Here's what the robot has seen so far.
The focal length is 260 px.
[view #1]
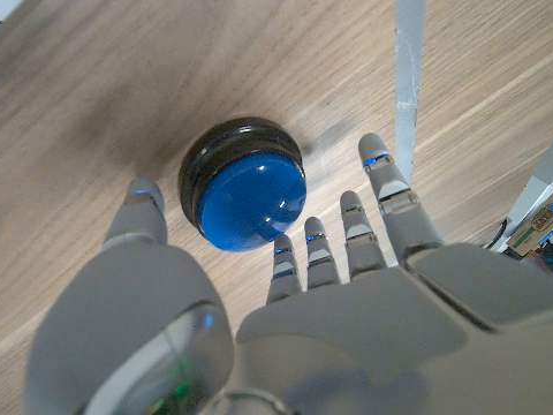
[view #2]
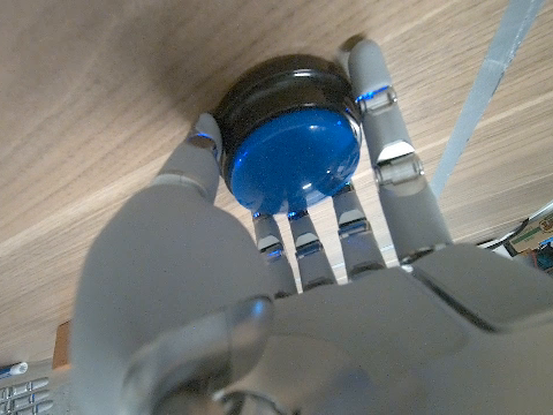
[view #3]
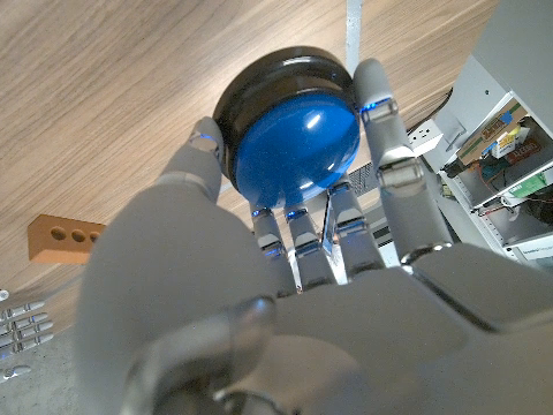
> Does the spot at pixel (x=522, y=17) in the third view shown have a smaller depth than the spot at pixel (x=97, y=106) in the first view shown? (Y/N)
N
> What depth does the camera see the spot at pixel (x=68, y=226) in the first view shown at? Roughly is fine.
15 cm
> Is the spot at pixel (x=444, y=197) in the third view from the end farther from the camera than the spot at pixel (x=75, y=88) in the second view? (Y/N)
Y
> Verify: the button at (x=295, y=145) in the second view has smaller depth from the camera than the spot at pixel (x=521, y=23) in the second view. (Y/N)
Y
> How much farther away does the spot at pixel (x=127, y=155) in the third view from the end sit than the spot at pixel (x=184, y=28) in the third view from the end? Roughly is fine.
2 cm
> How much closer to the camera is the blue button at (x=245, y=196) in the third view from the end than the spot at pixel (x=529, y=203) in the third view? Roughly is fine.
165 cm
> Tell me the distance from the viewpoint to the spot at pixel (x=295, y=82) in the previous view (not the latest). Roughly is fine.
12 cm
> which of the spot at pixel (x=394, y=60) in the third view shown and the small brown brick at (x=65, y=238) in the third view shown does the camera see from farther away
the spot at pixel (x=394, y=60) in the third view shown
